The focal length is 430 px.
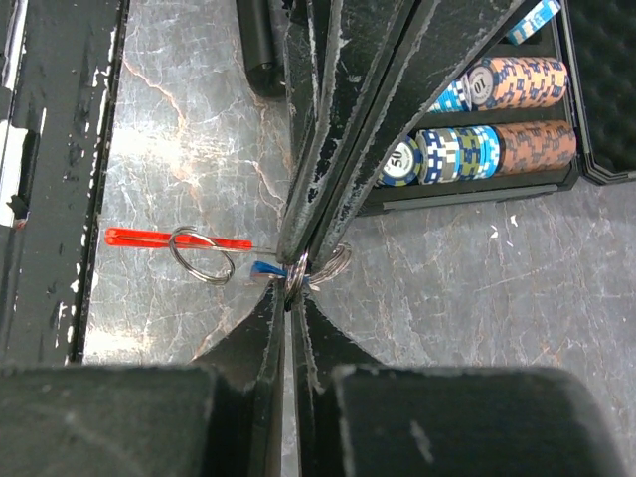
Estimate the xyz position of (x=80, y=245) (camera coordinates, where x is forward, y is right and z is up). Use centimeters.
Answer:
(29.6, -17.0, -0.5)

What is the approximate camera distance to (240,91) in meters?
0.337

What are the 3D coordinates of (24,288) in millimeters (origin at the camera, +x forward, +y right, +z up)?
(283, -203, -35)

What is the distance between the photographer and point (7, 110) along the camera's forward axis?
285 millimetres

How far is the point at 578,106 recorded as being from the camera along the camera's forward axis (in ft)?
1.186

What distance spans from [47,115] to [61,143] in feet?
0.072

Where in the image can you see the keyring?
[301,269]

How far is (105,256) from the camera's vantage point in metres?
0.301

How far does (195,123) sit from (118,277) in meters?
0.129

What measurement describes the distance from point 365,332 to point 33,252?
0.255 metres

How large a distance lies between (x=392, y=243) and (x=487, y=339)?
0.123 meters

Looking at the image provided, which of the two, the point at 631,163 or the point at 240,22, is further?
the point at 631,163

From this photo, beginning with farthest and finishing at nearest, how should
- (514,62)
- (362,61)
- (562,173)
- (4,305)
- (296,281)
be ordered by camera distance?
(562,173), (514,62), (4,305), (296,281), (362,61)

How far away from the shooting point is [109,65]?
309mm

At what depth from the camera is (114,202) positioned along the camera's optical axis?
305 millimetres

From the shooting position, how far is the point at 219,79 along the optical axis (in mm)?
332

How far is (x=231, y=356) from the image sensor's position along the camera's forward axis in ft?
0.269

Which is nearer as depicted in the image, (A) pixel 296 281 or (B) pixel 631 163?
(A) pixel 296 281
